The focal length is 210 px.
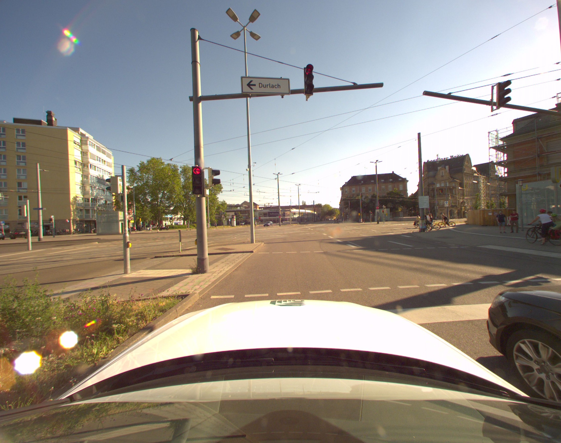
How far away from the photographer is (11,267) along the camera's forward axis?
8630mm

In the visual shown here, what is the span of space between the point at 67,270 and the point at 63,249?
11092 millimetres

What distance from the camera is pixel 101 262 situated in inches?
359

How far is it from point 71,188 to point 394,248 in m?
63.3

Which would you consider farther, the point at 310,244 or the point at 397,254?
the point at 310,244

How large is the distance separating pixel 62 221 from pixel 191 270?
2302 inches

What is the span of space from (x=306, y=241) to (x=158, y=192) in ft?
181

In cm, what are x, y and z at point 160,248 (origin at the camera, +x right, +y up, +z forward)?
(-822, -182, 1391)

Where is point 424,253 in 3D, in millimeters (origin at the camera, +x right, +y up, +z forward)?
(6363, -1488, 9555)

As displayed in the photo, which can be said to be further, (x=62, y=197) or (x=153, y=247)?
(x=62, y=197)

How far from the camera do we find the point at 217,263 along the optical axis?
7.74 metres

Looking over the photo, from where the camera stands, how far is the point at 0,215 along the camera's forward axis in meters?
41.9

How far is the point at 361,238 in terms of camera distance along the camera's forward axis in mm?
17626

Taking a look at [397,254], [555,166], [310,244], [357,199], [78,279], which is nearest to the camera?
[78,279]

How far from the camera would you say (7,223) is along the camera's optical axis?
139 ft

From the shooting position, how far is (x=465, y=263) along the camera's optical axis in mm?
7300

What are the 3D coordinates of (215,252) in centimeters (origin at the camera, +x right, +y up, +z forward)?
(-334, -154, 1018)

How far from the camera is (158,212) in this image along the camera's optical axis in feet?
204

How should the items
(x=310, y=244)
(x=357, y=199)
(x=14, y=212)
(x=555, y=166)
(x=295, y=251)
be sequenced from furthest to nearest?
(x=357, y=199), (x=14, y=212), (x=555, y=166), (x=310, y=244), (x=295, y=251)

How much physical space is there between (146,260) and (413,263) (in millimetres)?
10806

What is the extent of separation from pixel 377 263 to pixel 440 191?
92.1 metres

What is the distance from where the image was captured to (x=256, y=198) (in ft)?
112

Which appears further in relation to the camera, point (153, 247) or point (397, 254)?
point (153, 247)
